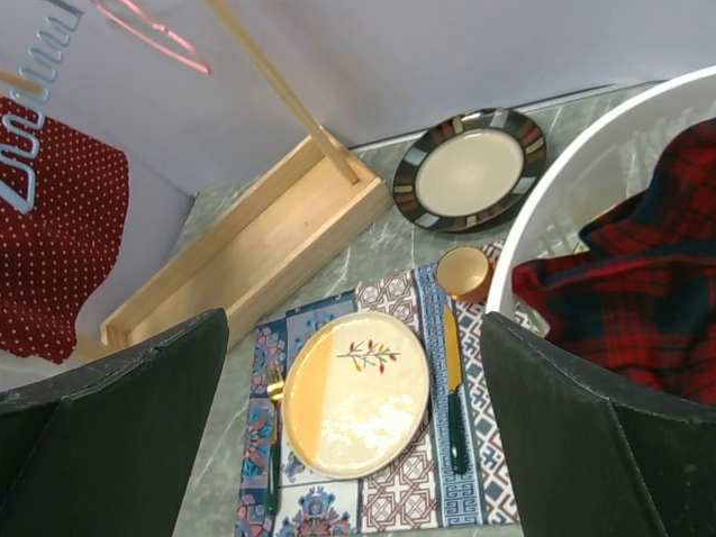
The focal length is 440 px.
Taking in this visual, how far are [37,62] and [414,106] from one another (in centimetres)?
64.3

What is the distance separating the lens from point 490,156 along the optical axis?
2.069ft

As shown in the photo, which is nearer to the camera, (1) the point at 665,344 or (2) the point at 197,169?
(1) the point at 665,344

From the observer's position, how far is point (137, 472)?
9.4cm

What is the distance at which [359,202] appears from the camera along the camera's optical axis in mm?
658

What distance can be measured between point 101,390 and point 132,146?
3.268ft

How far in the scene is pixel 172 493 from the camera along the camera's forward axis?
111mm

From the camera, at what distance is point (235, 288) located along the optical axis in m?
0.775

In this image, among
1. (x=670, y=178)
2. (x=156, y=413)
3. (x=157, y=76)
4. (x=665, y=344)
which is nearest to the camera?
(x=156, y=413)

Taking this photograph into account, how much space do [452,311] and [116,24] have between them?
0.678 meters

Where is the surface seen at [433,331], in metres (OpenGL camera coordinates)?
(0.093, -0.078, -0.545)

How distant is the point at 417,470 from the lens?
0.473m

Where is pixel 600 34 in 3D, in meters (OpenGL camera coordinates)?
(0.309, 0.299, -0.550)

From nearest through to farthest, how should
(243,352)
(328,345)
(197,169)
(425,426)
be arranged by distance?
(425,426) < (328,345) < (243,352) < (197,169)

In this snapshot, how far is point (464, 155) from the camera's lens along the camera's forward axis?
656mm

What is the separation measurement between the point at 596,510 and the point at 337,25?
2.227 ft

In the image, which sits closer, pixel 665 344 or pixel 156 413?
pixel 156 413

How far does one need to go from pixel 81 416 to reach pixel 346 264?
1.985ft

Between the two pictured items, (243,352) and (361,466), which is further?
(243,352)

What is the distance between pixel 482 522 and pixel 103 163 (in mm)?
690

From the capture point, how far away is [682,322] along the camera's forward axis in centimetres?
32.5

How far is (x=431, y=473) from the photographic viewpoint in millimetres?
464

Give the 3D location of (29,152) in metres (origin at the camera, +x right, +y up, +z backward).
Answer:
(-0.431, 0.153, -0.581)
